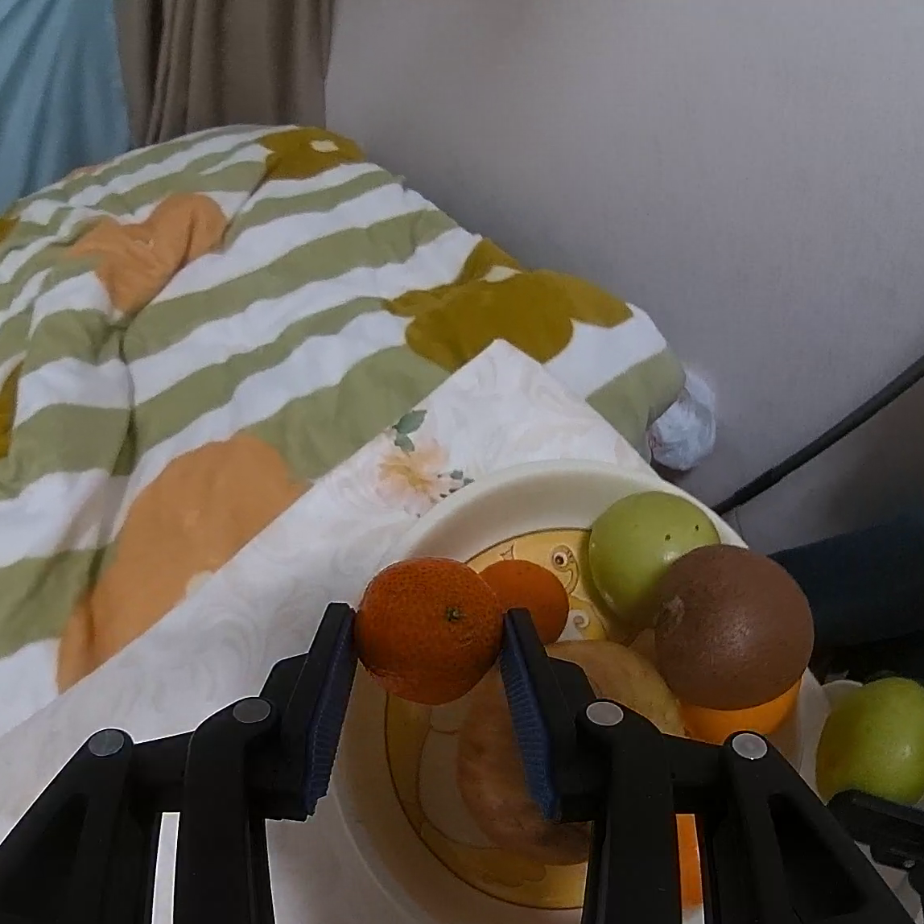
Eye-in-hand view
What does the mandarin at column 431, row 623 measure across? Answer: 3.3cm.
Need the closer of the apple at column 645, row 532 and the striped green quilt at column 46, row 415 to the camera. Answer: The apple.
I want to know how far the mandarin at column 431, row 623 is from the camera. Answer: 10.3cm.
